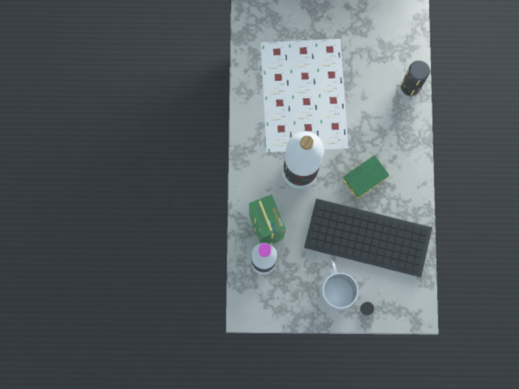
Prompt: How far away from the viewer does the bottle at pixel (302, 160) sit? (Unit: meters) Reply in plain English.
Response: Depth: 2.13m.

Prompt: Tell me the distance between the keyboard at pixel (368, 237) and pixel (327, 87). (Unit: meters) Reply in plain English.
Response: Best guess: 0.41m.

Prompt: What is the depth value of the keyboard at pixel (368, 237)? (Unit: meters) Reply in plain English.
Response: The keyboard at pixel (368, 237) sits about 2.34m away.

